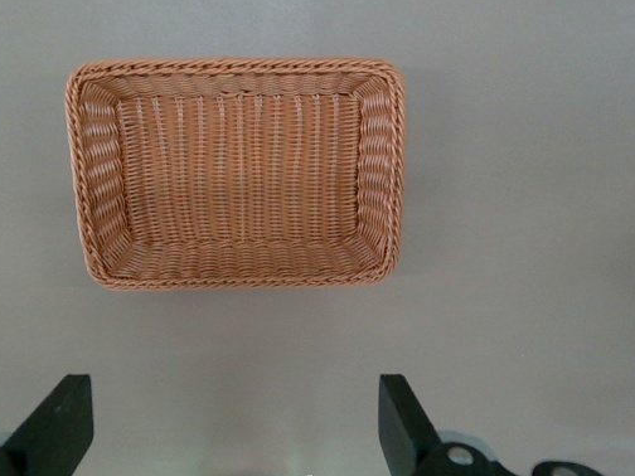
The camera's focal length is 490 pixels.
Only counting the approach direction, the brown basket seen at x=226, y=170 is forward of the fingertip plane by 41.0 cm.
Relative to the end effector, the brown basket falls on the left.
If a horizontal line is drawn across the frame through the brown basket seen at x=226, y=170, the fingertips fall below it.
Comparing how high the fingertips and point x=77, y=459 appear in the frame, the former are higher.
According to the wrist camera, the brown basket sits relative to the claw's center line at 6.1 cm up.
